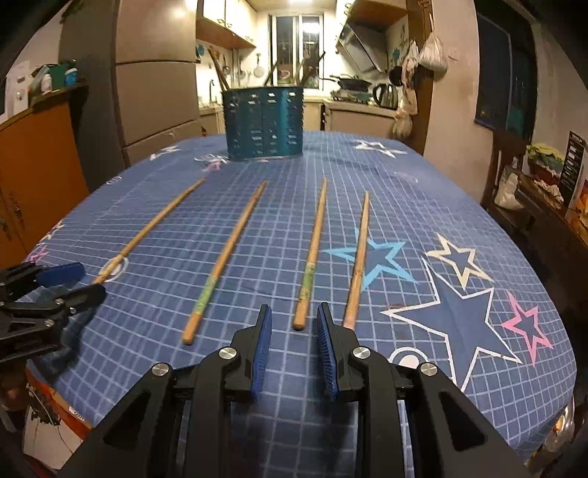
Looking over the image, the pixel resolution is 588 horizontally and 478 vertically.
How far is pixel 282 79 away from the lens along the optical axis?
2.667m

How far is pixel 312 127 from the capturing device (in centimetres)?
258.5

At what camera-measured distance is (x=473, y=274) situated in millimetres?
157

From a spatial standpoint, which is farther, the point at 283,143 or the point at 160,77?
the point at 160,77

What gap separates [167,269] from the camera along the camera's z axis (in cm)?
17.0

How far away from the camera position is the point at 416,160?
44.0 centimetres

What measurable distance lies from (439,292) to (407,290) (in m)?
0.029

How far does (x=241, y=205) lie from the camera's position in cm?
25.1

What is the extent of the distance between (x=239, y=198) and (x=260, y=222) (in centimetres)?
6.7

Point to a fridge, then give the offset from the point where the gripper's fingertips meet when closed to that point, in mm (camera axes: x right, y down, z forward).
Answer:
[154,88], offset (-582, -715, 497)

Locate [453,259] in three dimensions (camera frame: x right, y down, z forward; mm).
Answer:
(150, 9, 173)

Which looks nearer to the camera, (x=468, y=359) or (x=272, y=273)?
(x=468, y=359)

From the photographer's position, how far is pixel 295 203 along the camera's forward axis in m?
0.252

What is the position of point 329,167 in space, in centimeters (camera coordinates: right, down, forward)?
(5.9, -13.7, 35.4)

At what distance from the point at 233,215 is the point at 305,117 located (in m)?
2.833

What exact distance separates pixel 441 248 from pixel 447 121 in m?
1.342

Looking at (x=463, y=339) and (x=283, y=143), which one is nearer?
(x=463, y=339)

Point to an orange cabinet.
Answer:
(36, 161)

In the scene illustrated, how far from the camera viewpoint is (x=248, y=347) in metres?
0.085
